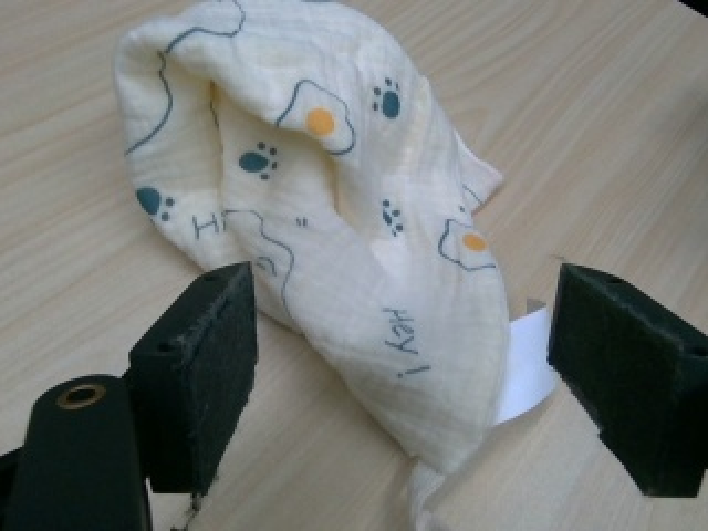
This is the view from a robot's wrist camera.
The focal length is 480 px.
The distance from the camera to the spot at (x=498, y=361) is 15 centimetres.
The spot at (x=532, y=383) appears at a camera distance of 16 centimetres.
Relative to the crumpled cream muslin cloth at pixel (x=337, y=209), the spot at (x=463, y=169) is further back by 5 centimetres.
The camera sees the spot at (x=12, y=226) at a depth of 19 centimetres.
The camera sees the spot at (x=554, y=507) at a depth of 17 centimetres.
